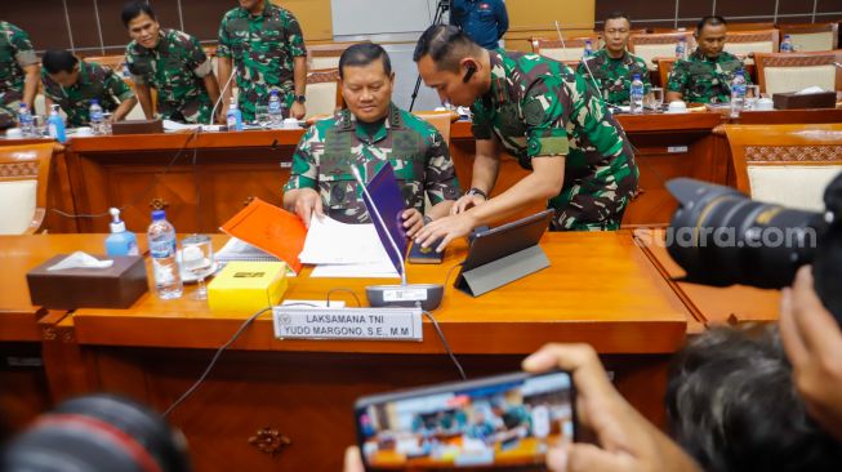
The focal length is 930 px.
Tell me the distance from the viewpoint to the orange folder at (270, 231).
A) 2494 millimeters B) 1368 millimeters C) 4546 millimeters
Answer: A)
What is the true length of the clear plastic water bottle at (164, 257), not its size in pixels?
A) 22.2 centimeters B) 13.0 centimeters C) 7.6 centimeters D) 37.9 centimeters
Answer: A)
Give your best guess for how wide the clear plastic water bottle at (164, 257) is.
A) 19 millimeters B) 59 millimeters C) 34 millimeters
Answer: B)
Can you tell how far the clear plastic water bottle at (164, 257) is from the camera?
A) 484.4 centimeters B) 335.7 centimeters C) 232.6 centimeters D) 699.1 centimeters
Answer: C)
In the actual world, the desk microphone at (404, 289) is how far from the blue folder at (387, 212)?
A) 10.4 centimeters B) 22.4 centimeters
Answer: B)
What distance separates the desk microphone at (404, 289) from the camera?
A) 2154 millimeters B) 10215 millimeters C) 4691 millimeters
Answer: A)
